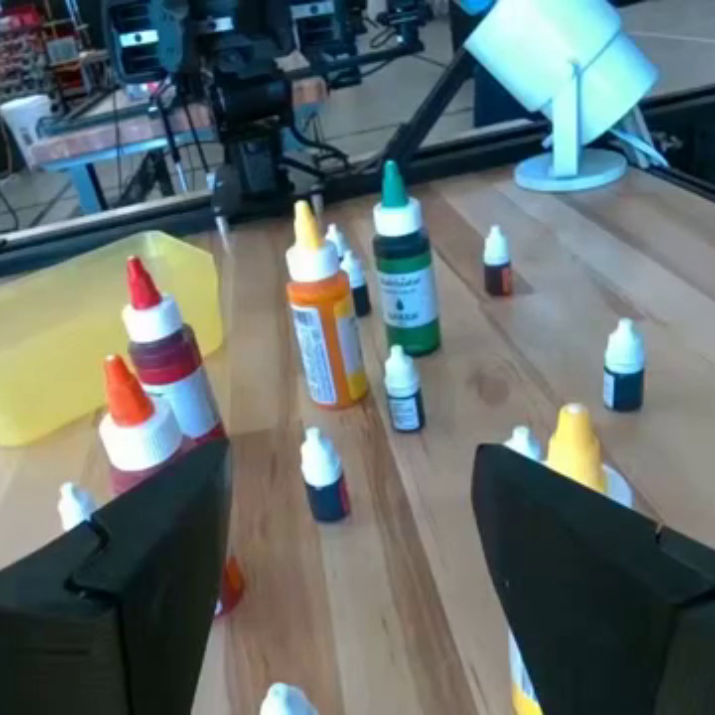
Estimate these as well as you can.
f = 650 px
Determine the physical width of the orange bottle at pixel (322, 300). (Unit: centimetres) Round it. 3 centimetres
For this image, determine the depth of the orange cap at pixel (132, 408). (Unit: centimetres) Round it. 23 centimetres
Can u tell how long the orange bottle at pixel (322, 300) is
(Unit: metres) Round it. 0.12 metres
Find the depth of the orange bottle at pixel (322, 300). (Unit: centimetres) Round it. 35 centimetres
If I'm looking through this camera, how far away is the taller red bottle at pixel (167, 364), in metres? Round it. 0.31 metres
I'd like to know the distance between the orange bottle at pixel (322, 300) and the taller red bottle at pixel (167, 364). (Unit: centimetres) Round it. 9 centimetres
